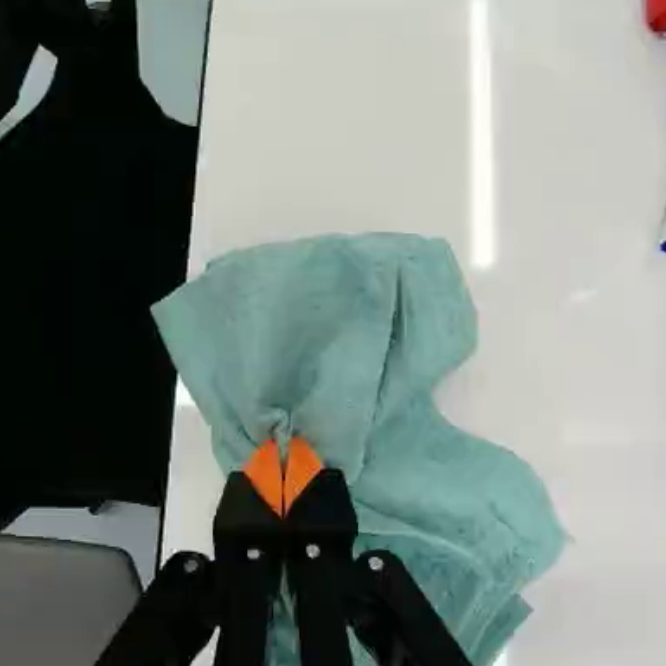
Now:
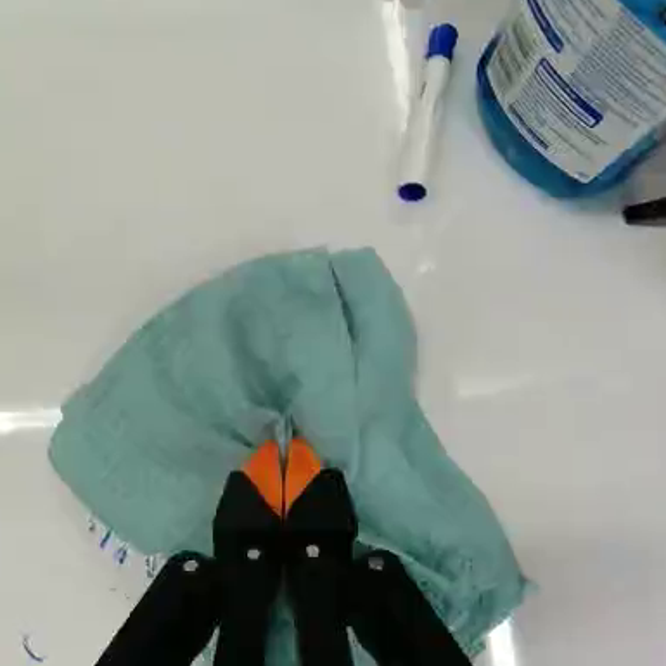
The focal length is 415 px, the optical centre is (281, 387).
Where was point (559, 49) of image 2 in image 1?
out of view
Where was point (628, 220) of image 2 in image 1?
out of view
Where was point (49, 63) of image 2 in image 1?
[321, 59]
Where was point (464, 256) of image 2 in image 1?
out of view
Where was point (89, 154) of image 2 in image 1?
[356, 156]
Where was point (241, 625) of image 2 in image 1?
on the gripper
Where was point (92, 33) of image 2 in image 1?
[365, 37]
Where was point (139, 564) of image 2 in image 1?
hidden
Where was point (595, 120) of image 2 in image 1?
out of view
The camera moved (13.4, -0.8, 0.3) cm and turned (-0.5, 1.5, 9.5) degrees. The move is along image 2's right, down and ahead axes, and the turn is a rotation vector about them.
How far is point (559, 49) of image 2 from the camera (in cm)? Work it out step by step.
Same point in image 1: out of view, so can't triangulate
Depth ≈ 19.5 cm
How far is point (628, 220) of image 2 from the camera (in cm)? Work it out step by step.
Same point in image 1: out of view, so can't triangulate
Depth ≈ 25.1 cm
